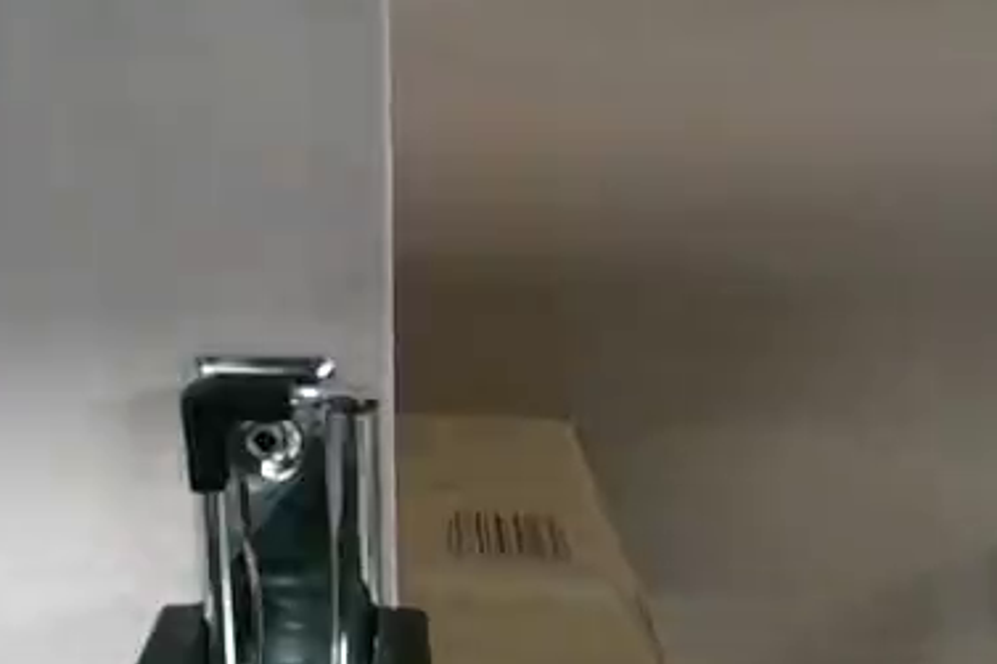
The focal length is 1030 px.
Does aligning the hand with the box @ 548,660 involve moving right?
yes
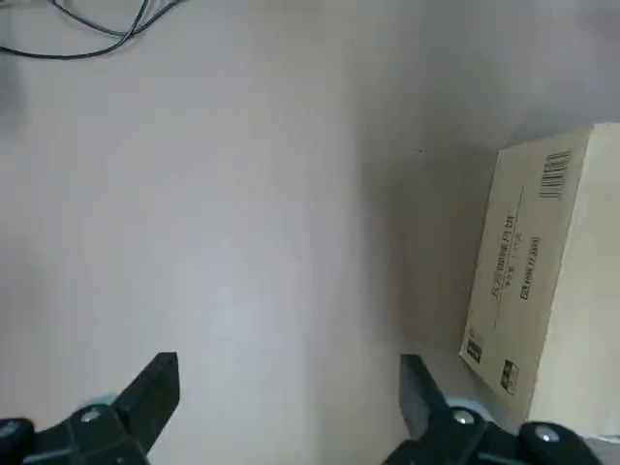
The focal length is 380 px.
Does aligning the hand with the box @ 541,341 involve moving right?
yes
